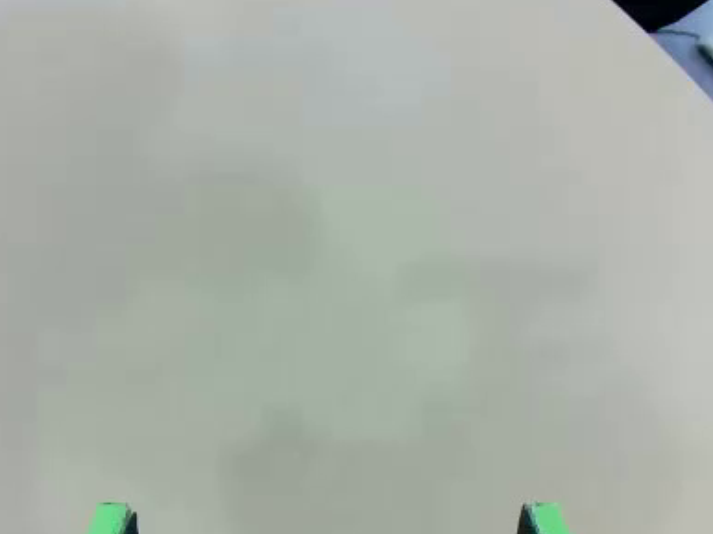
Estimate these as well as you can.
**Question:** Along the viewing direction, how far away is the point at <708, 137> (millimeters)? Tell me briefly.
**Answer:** The point at <708, 137> has a depth from the camera of 350 mm.

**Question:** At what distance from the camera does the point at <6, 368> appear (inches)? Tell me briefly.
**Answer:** The point at <6, 368> is at a depth of 9.2 in.

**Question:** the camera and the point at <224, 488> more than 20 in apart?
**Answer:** No.

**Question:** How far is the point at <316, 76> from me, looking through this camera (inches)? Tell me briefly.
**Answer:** Along the camera's viewing axis, the point at <316, 76> is 11.5 in out.

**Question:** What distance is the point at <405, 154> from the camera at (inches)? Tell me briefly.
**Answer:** From where the picture was taken, the point at <405, 154> is about 11.6 in away.

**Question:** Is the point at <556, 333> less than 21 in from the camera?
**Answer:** Yes.

